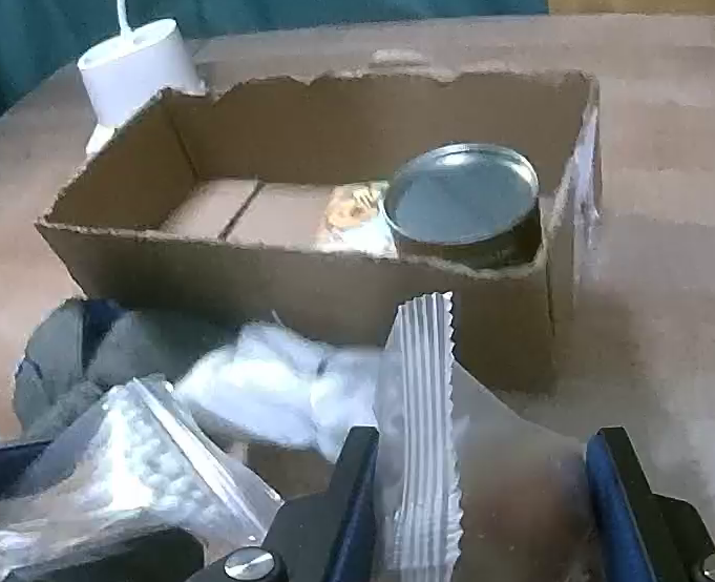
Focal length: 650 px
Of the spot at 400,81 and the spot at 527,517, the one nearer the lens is the spot at 527,517.
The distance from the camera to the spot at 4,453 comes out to 174mm.
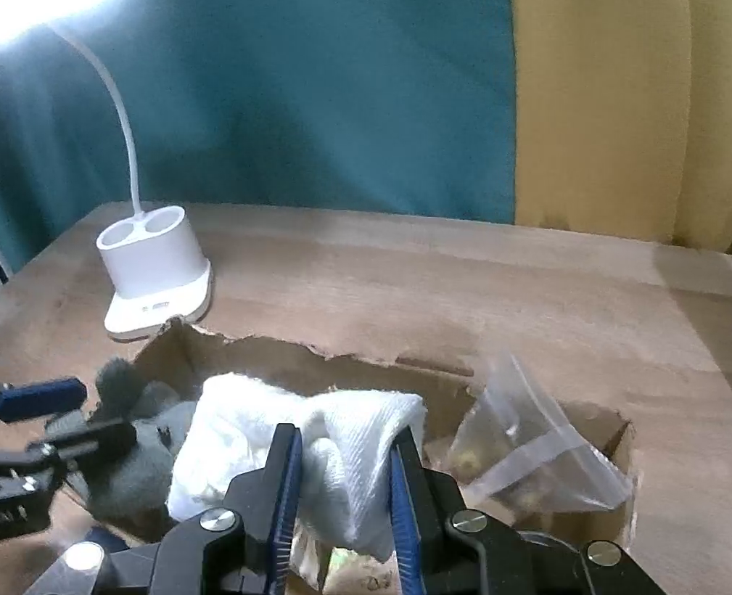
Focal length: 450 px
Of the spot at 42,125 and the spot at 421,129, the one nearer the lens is the spot at 421,129.
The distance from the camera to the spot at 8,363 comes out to 344mm.
